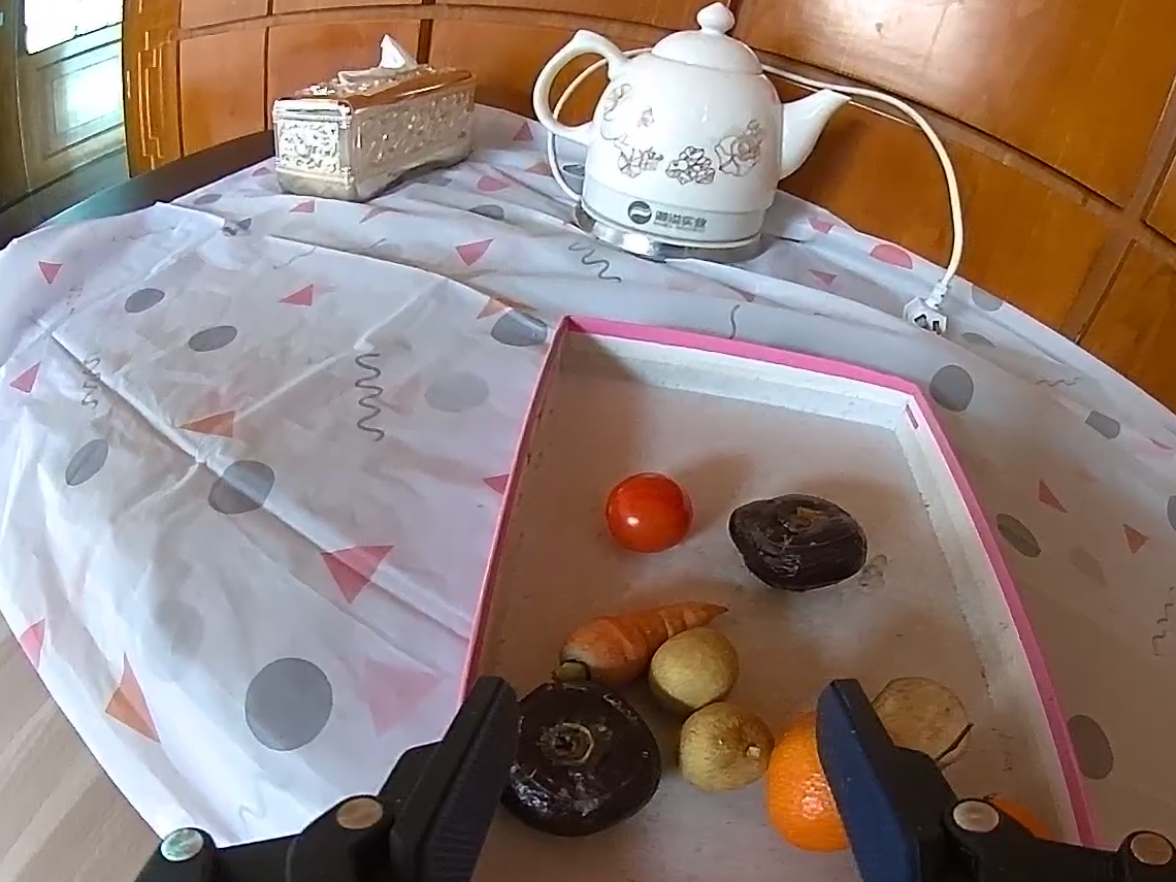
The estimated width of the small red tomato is 0.030m.
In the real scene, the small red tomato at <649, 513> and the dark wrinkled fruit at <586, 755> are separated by 0.092m, point to point.
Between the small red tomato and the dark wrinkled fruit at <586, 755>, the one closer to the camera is the dark wrinkled fruit.
